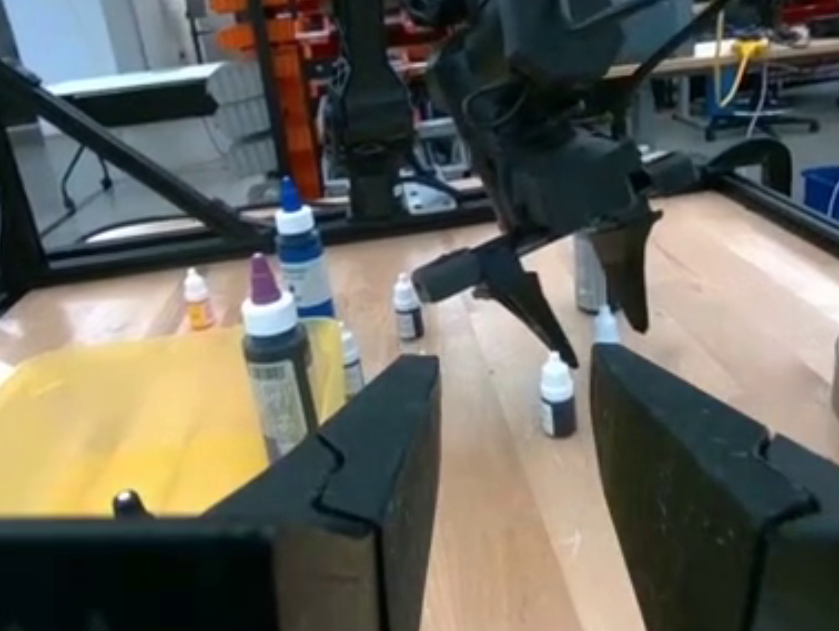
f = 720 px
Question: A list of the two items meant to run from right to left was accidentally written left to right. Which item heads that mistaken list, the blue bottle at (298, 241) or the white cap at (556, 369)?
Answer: the blue bottle

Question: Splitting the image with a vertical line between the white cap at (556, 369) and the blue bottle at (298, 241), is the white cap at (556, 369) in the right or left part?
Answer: right

